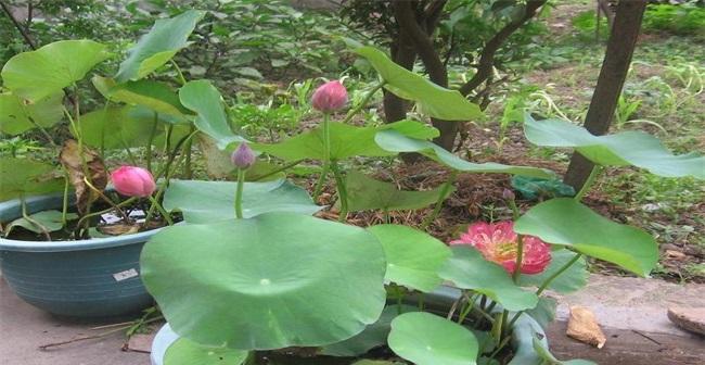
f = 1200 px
> Tell me the distance from the camera to the closed lotus bud at pixel (133,181). Roughly is fine. Use a full sentence.
The depth of the closed lotus bud at pixel (133,181) is 2.0 m.
> Camera-to-pink lotus flower at pixel (507,247) range? Roughly is fine. Use a full sentence.
The distance between the lens and the pink lotus flower at pixel (507,247) is 1.9 m.
> Which is nearer in depth, the dried brown leaf at pixel (79,175) or the large green lotus leaf at pixel (267,280)? Use a full sentence.
In this photo, of the dried brown leaf at pixel (79,175) and the large green lotus leaf at pixel (267,280), the one closer to the camera is the large green lotus leaf.
> Identify the one closer to the camera: the spot at (16,190) or the spot at (153,272). Use a full sentence.
Of the spot at (153,272) and the spot at (16,190), the one nearer the lens is the spot at (153,272).
> How far off is the spot at (54,64) from whoever took this picture? Roughly is fine. Use a full sentence.
In this image, the depth of the spot at (54,64) is roughly 2.6 m.
